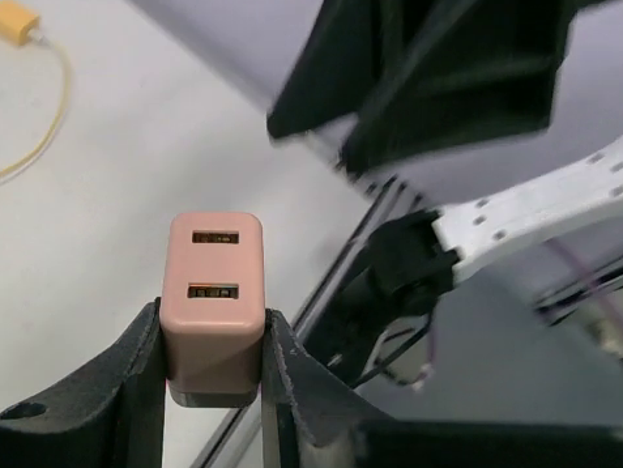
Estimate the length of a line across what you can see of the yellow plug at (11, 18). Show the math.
Actual size ≈ 4.4 cm
Endpoints: (1, 36), (20, 4)
Size in the image = √((20 − 1)² + (36 − 4)²) = 37 px
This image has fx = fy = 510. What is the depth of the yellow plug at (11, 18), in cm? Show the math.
Depth = focal length × actual size ÷ size in the image = 510 × 4.4 ÷ 37 = 60.6 cm
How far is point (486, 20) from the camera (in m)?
0.172
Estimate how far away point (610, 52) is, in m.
0.577
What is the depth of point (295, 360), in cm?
10.2
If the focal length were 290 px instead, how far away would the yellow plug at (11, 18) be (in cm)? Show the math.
Depth = focal length × actual size ÷ size in the image = 290 × 4.4 ÷ 37 = 34.5 cm
